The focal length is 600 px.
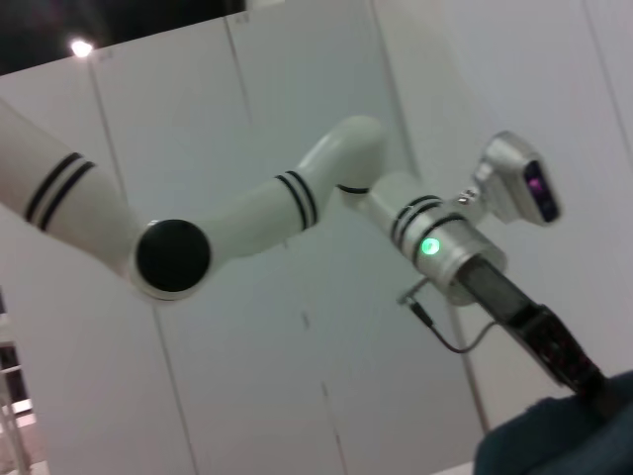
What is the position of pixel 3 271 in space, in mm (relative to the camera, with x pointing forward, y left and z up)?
(1567, 828, -84)

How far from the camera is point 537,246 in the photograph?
3.286 ft

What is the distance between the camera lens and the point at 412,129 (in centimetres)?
148.0

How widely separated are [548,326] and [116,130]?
1.366 meters

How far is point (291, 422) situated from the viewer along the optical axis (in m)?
1.590

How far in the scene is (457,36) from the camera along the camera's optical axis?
3.656ft

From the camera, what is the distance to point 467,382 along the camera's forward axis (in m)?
1.594

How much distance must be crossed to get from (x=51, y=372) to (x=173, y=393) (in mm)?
317

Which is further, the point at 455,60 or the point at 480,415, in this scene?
the point at 480,415

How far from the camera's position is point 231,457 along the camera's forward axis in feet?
5.194

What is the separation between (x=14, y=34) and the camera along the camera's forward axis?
13.623 ft

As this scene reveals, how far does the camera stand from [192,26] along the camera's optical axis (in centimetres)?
161.0

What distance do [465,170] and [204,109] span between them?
0.747 meters

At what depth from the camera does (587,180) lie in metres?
0.827

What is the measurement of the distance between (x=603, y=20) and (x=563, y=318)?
1.534ft

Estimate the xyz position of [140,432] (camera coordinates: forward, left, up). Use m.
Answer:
(1.575, 0.475, -0.505)

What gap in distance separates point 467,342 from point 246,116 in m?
0.839

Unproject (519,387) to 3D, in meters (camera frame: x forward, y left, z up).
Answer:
(1.299, -0.424, -0.319)

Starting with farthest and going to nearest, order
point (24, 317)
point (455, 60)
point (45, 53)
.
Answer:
1. point (45, 53)
2. point (24, 317)
3. point (455, 60)

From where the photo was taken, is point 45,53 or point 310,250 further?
point 45,53

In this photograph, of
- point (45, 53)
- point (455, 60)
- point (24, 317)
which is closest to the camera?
point (455, 60)

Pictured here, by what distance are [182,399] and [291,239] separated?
507 millimetres
